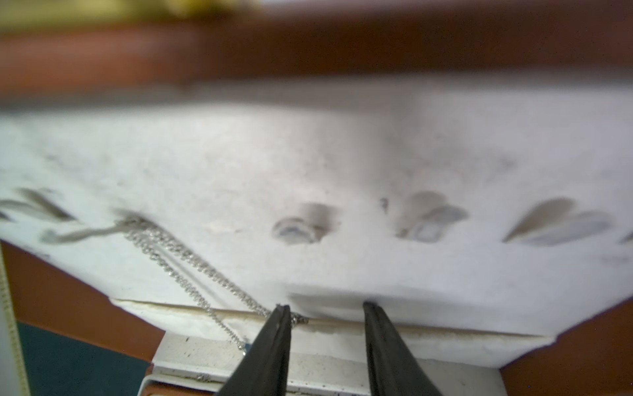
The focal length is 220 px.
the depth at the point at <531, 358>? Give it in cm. 12 centimeters
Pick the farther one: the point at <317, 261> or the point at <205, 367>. the point at <205, 367>
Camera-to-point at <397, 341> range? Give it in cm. 7 centimeters
